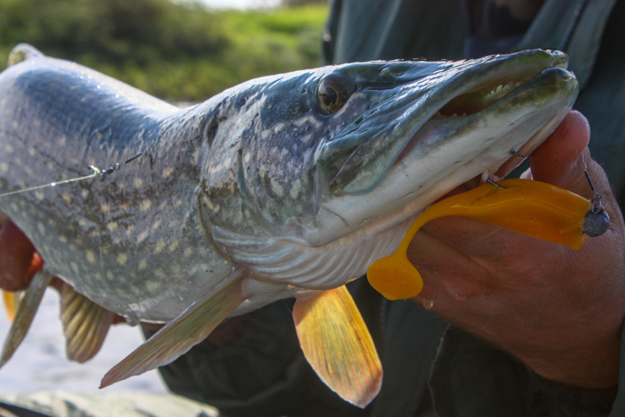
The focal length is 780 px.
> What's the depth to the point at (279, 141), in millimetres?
~423 mm
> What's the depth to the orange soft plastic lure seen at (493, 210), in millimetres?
~364 mm
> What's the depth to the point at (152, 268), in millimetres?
~526 mm
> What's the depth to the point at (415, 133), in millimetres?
~354 mm
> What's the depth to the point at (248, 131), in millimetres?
~448 mm
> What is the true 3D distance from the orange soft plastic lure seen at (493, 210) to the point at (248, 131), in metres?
~0.154 m
